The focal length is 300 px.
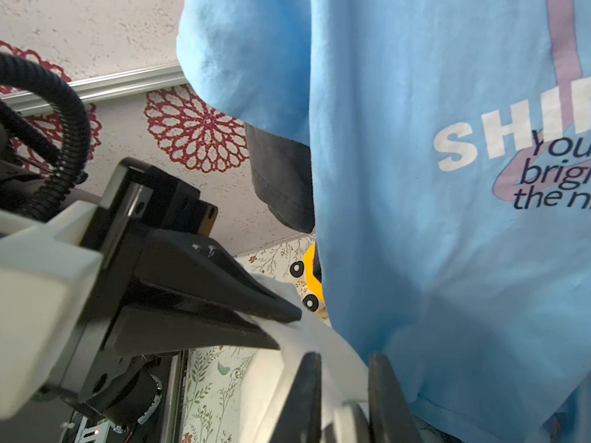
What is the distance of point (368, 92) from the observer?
0.18m

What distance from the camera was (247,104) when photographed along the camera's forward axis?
195 millimetres

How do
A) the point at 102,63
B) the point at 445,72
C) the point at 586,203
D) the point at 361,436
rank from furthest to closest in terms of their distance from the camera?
1. the point at 102,63
2. the point at 586,203
3. the point at 445,72
4. the point at 361,436

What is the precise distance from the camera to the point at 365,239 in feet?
0.82

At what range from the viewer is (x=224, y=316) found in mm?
157

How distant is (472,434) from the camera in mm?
344

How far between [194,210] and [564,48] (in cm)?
22.6

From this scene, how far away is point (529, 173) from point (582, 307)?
14.0 cm

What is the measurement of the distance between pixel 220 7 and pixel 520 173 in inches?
8.22

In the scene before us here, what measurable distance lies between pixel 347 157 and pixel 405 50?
71mm

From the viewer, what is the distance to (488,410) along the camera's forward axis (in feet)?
1.08

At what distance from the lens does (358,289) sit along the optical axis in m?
0.28

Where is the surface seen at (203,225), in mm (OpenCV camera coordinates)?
(-54, 1, 198)

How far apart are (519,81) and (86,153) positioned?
226 mm

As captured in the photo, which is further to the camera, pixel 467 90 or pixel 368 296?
pixel 368 296

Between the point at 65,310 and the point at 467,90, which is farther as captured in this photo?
the point at 467,90

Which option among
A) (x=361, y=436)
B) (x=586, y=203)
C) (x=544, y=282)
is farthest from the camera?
(x=544, y=282)

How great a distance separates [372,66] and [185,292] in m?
0.15

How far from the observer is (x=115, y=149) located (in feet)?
2.01

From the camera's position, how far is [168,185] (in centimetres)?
16.2

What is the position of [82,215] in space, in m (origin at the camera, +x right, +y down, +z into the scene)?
(-0.088, -0.003, 0.145)

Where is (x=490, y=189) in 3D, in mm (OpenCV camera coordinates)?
(139, -21, 195)

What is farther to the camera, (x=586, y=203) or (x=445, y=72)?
(x=586, y=203)
